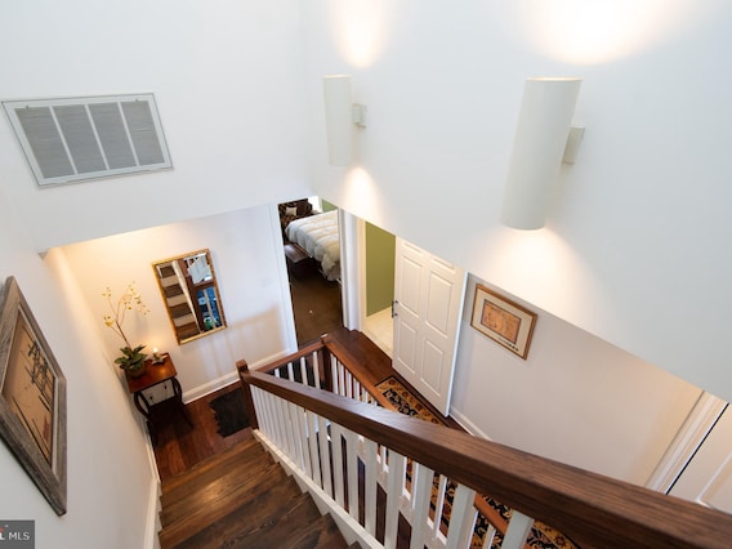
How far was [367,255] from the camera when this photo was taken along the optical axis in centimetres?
451

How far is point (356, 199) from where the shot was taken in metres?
2.30

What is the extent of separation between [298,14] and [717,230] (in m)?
2.36

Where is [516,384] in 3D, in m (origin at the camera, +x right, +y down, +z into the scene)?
(1.20, 0.89, 2.93)

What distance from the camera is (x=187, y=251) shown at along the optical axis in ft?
11.0

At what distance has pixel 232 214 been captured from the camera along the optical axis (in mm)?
3466

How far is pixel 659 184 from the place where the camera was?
1031 millimetres

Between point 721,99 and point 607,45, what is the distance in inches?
12.6

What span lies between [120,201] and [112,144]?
32 cm

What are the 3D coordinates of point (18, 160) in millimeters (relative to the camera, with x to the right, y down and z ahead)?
(-1784, -586, 1812)

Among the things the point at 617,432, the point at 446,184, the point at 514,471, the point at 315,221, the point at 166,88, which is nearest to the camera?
the point at 514,471

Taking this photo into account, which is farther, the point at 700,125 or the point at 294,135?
the point at 294,135

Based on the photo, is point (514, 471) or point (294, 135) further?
point (294, 135)

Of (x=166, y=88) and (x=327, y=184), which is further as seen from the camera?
(x=327, y=184)

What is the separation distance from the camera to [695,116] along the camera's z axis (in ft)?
3.07

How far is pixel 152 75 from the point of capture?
1.95 m

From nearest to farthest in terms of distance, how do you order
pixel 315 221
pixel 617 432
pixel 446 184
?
pixel 446 184
pixel 617 432
pixel 315 221

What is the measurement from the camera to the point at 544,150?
107 cm

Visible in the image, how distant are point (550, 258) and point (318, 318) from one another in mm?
4144

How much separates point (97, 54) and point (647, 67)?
2.34 metres

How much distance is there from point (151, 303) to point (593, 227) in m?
3.54

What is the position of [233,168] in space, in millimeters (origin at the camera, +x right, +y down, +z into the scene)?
(-868, -698, 2346)

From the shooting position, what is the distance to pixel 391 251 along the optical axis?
15.8 feet
